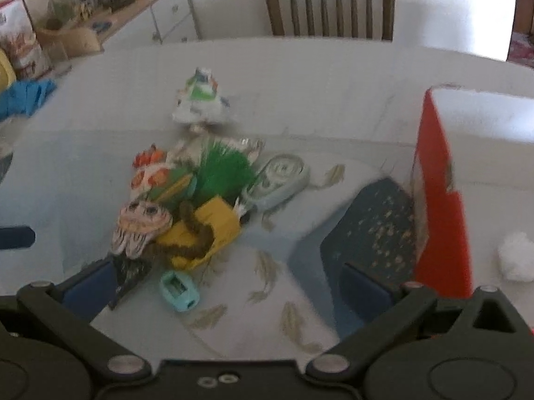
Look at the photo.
Input: In the OpenGL convention, where the camera looks down the negative z axis, which object has the more negative z value, the white ball or the green tuft?
Output: the green tuft
Input: Pulling a string tight with the white ball as the anchor and the dark blue speckled lid as the far end, which way does it stretch in the image, left or right?
Output: left
Input: To make the dark blue speckled lid's bounding box enclose the white ball as well, do you extend it on the right or left side?
Output: right
Input: If a photographer sorted just the white ball and the white-green toy into near and far layers, would the white-green toy go in the background or the foreground?
Output: the background
Input: Suppose a fan blew on the teal clip from the side that faces away from the centre of the picture. Which way would it get pushed, right or left?
Output: right
